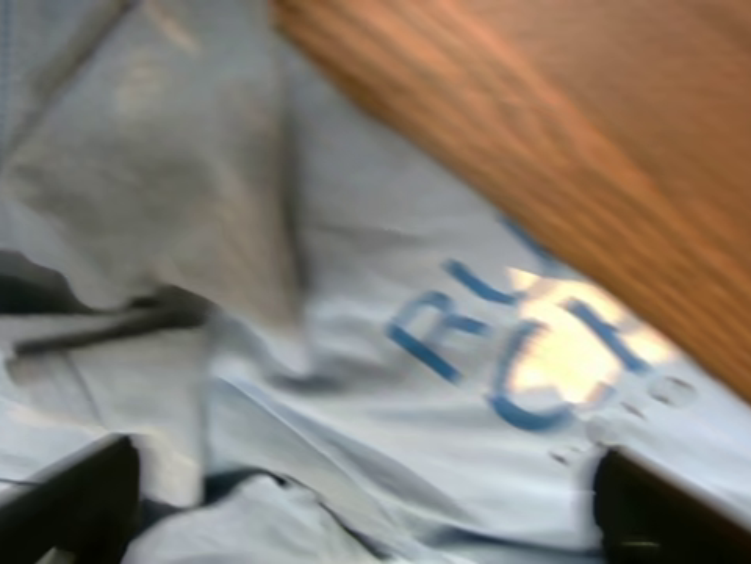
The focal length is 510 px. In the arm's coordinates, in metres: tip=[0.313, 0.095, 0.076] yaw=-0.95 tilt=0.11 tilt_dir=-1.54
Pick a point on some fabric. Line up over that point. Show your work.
Fabric: pixel (227, 284)
Spot straight below the gripper: (345, 251)
Offset right in the picture ≈ -0.040 m
Offset up in the picture ≈ -0.010 m
Picture right, in the arm's axes = (cos(yaw), sin(yaw)) = (cos(-0.95), sin(-0.95)) = (0.582, -0.813)
Picture up, in the arm's axes = (-sin(yaw), cos(yaw)) = (0.813, 0.582)
Move = offset right × picture right + offset up × picture up = -0.040 × (0.582, -0.813) + (-0.010) × (0.813, 0.582) = (-0.031, 0.027) m
Goal = tip + move = (0.313, 0.095) + (-0.031, 0.027) = (0.282, 0.122) m
Distance to move = √((-0.031)² + 0.027²) = 0.041 m
Lined up to begin with (within 0.02 m)? 0.041 ≥ 0.02, so no
